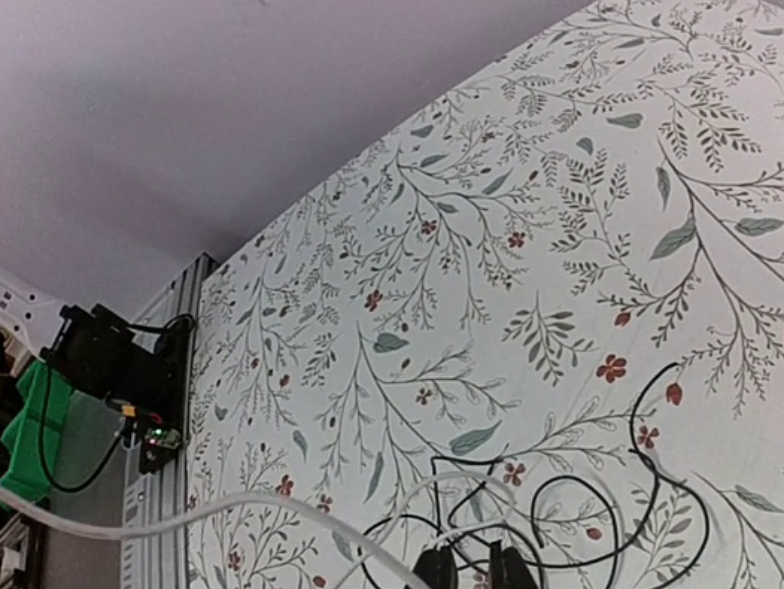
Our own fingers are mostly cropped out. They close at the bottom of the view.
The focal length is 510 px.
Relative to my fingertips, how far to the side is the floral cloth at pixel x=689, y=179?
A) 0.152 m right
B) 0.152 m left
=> A
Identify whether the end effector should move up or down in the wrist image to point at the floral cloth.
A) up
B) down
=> A
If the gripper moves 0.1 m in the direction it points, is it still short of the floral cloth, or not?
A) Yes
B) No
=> A
